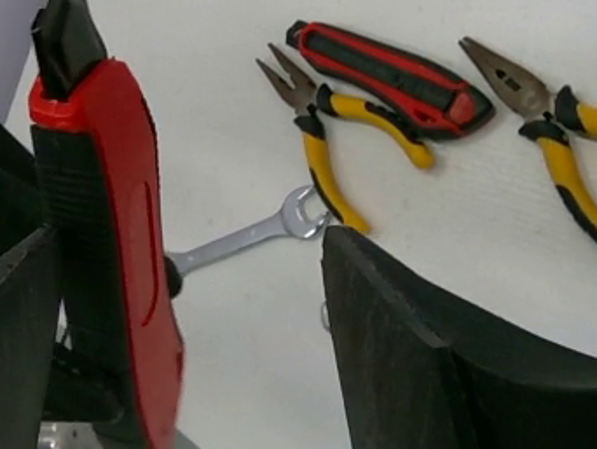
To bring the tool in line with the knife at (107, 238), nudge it left.
